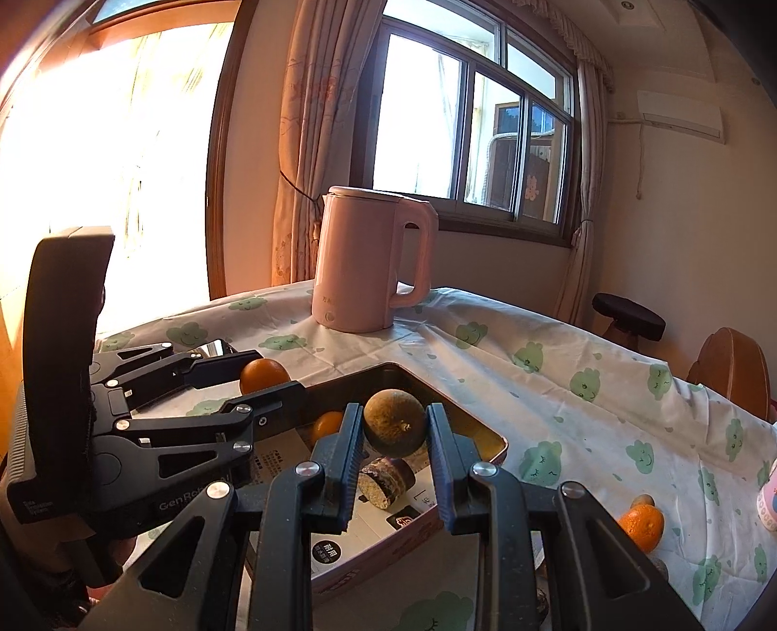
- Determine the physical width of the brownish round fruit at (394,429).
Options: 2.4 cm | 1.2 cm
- 2.4 cm
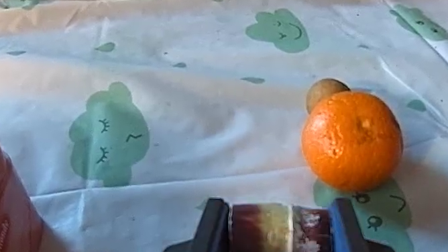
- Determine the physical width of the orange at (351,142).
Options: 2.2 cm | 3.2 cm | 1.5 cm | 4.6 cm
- 4.6 cm
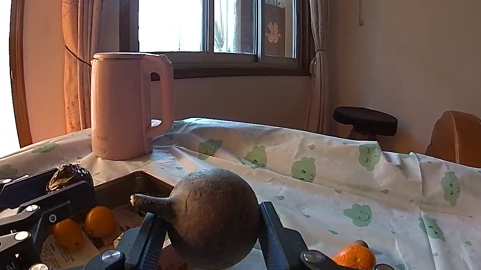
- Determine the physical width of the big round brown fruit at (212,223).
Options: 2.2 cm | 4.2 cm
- 4.2 cm
